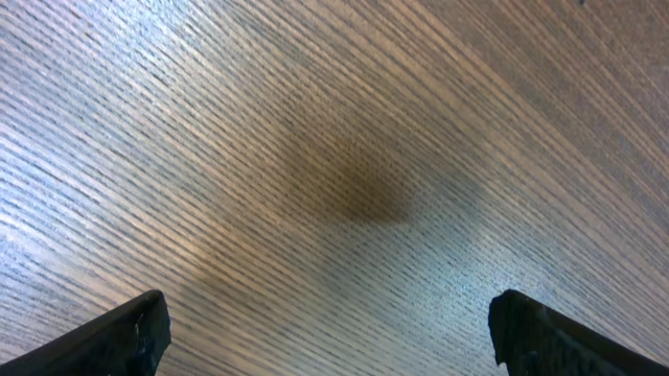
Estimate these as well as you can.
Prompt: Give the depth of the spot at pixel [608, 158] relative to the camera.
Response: Somewhere near 12.8 cm.

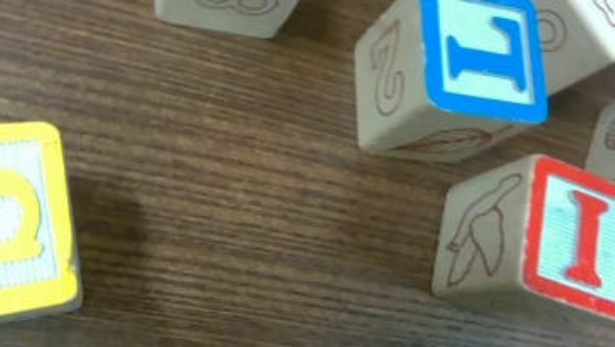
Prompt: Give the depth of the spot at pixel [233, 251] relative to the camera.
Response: Somewhere near 12.2 cm.

